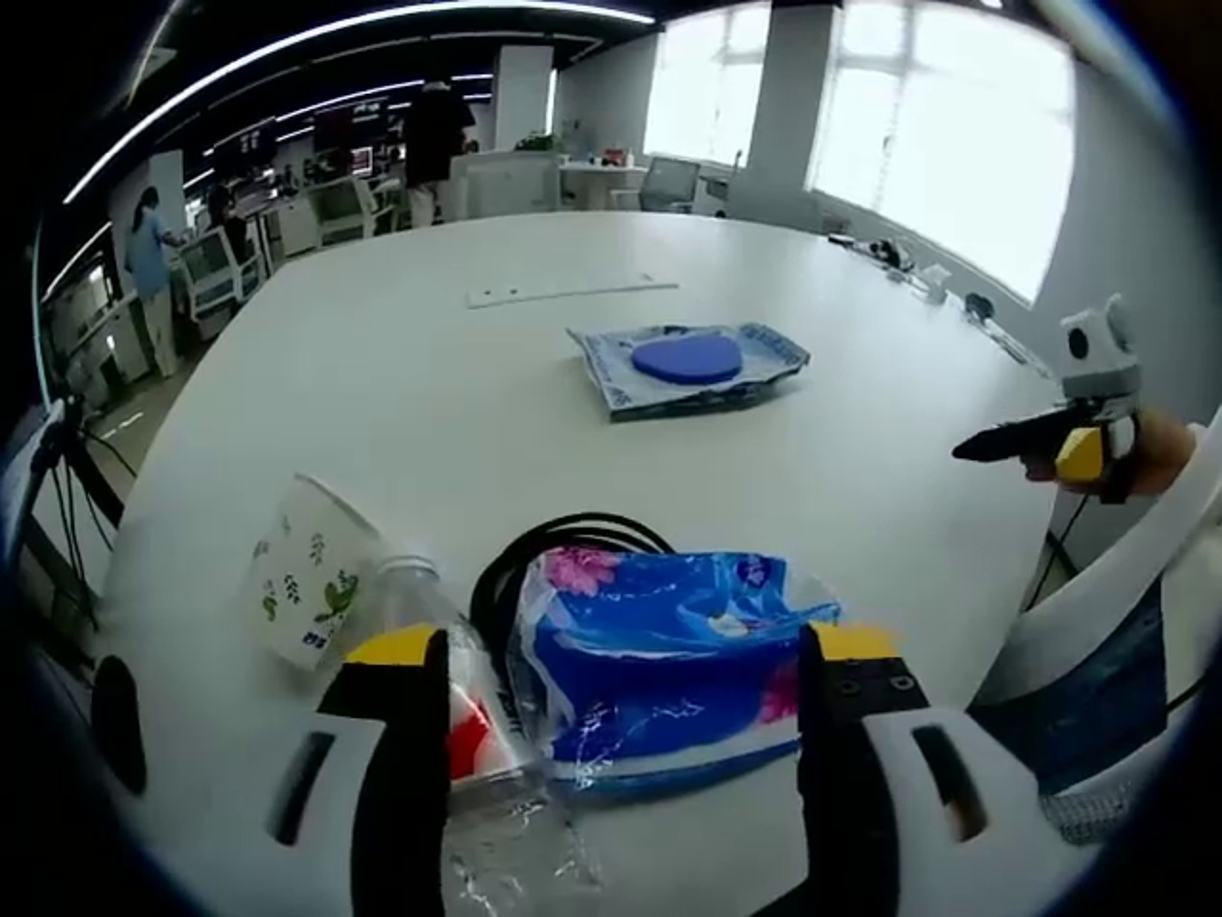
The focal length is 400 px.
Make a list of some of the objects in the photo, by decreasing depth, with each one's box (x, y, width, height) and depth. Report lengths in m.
- office chair: [611, 157, 90, 57], 2.577 m
- office chair: [306, 176, 87, 72], 1.733 m
- office chair: [447, 151, 112, 69], 1.299 m
- blue and white packet: [569, 323, 241, 97], 0.373 m
- blue oval object: [632, 334, 111, 52], 0.356 m
- black coiled cable: [470, 512, 204, 172], 0.186 m
- blue and white packet: [508, 548, 334, 247], 0.131 m

